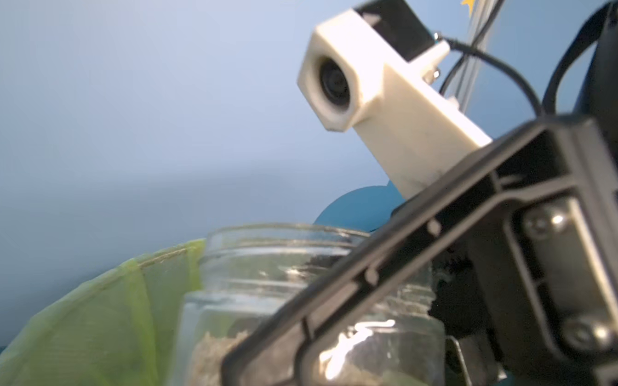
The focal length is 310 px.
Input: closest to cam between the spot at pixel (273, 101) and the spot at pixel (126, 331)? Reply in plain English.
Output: The spot at pixel (273, 101) and the spot at pixel (126, 331) differ in depth, and the closer of them is the spot at pixel (126, 331).
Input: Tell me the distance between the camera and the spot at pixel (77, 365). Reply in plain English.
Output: The spot at pixel (77, 365) appears at a camera distance of 19.9 centimetres.
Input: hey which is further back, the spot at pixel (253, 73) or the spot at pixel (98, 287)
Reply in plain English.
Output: Of the spot at pixel (253, 73) and the spot at pixel (98, 287), the one sitting further away is the spot at pixel (253, 73).
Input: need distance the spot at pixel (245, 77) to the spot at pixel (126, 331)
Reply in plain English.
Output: The estimated distance from the spot at pixel (126, 331) to the spot at pixel (245, 77) is 30.1 centimetres.
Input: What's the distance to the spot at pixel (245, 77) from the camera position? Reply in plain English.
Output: The spot at pixel (245, 77) appears at a camera distance of 41.1 centimetres.
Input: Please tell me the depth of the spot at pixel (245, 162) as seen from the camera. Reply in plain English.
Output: Along the camera's viewing axis, the spot at pixel (245, 162) is 46.4 centimetres out.
